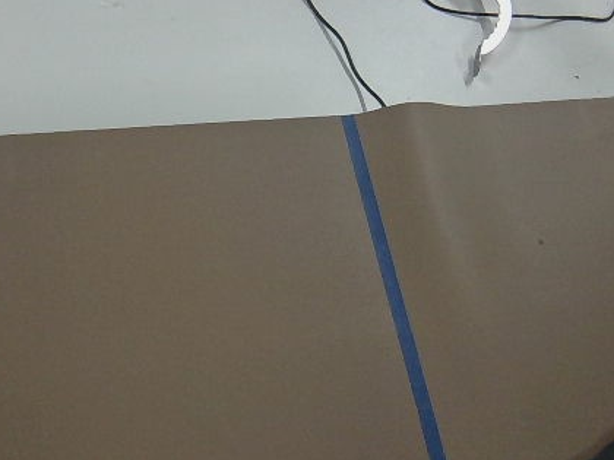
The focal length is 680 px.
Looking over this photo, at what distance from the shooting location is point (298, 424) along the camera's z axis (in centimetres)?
40.3

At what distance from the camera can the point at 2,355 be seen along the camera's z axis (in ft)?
1.275

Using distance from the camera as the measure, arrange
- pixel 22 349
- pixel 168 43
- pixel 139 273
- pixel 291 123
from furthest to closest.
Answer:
pixel 168 43
pixel 291 123
pixel 139 273
pixel 22 349

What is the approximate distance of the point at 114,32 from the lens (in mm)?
629

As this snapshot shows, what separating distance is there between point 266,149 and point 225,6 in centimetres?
25.8

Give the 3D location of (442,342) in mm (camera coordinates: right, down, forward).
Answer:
(87, 73, 444)

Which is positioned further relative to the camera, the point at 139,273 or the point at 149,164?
the point at 149,164

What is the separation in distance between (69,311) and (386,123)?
257mm

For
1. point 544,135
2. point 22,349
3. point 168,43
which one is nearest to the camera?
point 22,349

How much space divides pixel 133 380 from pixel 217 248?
9.7 centimetres

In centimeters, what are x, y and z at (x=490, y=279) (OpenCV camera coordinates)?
(12.5, 3.4, 47.1)

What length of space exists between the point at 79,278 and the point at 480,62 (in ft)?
1.522

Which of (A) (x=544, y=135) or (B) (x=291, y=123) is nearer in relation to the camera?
(B) (x=291, y=123)

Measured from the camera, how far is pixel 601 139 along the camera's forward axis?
541 mm

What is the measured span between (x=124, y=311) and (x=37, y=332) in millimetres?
51

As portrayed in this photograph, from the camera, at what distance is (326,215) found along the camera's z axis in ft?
1.518

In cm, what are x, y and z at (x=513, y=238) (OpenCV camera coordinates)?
(14.7, 0.6, 48.8)

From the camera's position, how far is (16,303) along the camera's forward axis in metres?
0.402

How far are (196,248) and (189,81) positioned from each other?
24.1 cm

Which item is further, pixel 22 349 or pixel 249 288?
pixel 249 288

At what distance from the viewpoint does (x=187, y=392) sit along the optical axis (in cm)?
40.0

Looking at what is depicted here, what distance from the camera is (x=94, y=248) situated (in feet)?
1.392

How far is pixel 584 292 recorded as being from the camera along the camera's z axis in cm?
48.3
